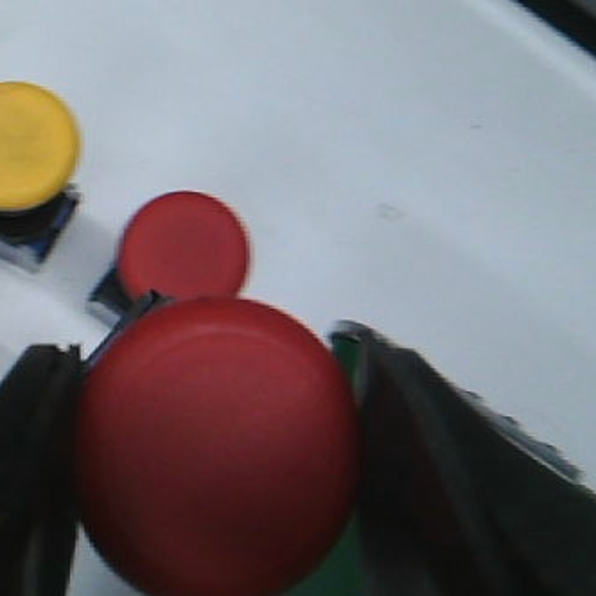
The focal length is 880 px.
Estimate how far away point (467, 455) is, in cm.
9.1
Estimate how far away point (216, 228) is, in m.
0.250
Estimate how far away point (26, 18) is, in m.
0.341
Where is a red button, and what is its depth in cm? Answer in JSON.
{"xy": [218, 437], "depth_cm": 10.9}
